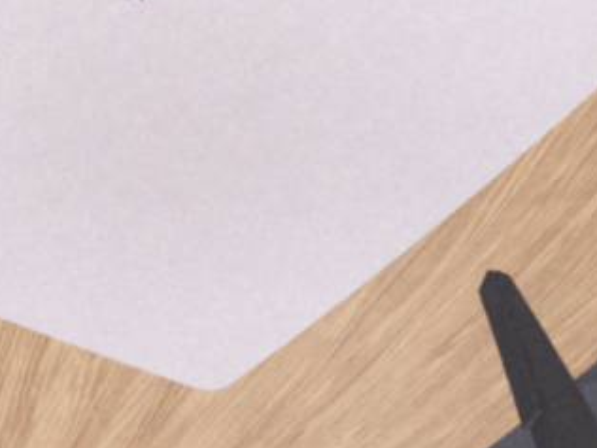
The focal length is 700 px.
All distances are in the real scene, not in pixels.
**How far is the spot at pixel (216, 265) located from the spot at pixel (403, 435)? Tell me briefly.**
Straight line: 24.6 cm.

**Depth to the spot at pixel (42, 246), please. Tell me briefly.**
31.2 cm from the camera.

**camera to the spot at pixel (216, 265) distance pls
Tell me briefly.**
Approximately 33.9 cm.

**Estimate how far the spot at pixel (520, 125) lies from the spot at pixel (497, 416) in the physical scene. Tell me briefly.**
Roughly 28.3 cm.

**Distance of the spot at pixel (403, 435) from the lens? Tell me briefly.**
Somewhere near 50.5 cm.

